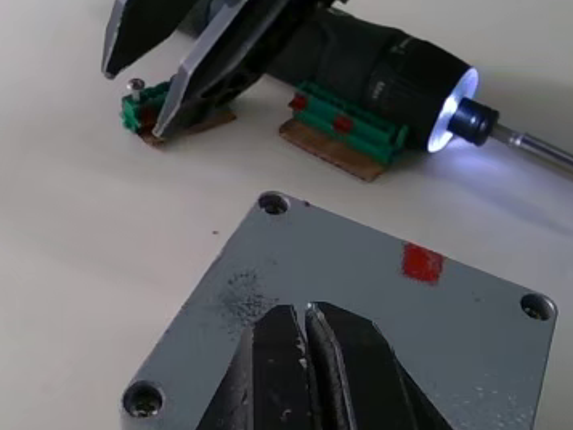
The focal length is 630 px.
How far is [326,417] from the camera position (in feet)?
0.228

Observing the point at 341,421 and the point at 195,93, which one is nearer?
the point at 341,421

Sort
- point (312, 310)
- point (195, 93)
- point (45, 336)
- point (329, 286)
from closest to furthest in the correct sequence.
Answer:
1. point (312, 310)
2. point (329, 286)
3. point (45, 336)
4. point (195, 93)

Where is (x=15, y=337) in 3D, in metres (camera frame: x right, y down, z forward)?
(-0.085, 0.038, 0.191)

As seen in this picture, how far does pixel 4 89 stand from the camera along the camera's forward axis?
0.894 ft

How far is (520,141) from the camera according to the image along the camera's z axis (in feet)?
0.868

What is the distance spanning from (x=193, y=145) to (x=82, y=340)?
0.323 ft

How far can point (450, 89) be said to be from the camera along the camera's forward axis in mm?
252

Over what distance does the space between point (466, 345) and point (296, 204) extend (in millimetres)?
55

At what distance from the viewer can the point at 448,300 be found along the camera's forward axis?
152 millimetres

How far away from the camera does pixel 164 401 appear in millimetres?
124

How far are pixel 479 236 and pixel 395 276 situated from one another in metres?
0.101

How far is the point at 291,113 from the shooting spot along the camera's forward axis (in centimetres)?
28.1

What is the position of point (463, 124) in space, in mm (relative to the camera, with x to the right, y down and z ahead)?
(70, -35, 260)

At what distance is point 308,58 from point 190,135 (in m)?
0.059

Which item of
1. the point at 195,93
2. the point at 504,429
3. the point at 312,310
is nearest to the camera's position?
the point at 312,310

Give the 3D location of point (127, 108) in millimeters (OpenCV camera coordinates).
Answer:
(-64, -42, 254)

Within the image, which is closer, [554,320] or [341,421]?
[341,421]

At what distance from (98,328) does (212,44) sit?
107 millimetres

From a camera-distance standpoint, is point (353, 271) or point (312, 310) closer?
point (312, 310)

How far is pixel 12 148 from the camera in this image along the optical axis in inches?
9.77

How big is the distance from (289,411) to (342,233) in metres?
0.100

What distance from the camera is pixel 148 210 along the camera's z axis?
0.763ft
